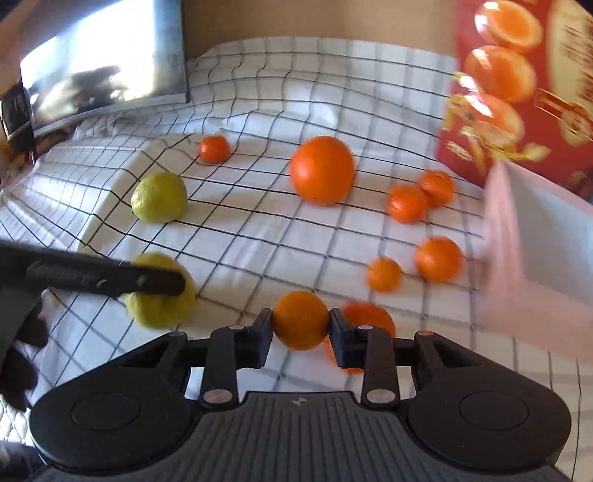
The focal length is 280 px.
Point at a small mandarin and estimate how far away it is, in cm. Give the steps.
Pixel: (384, 273)
Endpoints: (371, 262), (396, 288)
Span in pixels = √((396 - 371)² + (288 - 262)²) = 36 px
True span ≈ 2.9 cm
Depth = focal length × true span / span in pixels = 280 × 2.9 / 36 = 22.6 cm
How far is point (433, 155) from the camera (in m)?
0.369
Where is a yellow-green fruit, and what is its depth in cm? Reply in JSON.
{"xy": [159, 200], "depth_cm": 26.2}
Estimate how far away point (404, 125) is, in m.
0.360
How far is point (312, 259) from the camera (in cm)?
25.5
